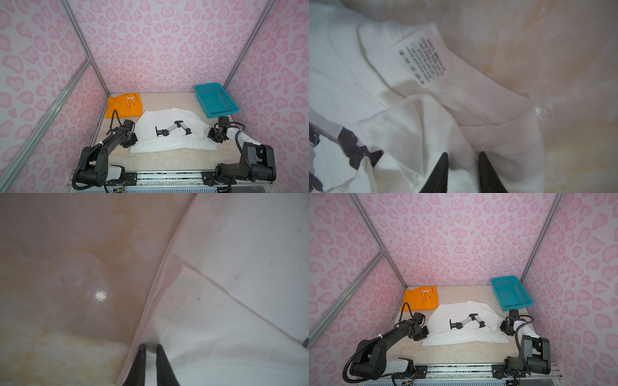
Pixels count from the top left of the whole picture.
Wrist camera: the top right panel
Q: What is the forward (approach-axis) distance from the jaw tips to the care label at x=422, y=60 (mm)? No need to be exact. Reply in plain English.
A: About 7 millimetres.
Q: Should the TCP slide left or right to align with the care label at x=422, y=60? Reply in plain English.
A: Easy: left.
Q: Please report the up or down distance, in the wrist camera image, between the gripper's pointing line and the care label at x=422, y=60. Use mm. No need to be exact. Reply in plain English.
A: Offset is 76 millimetres up.
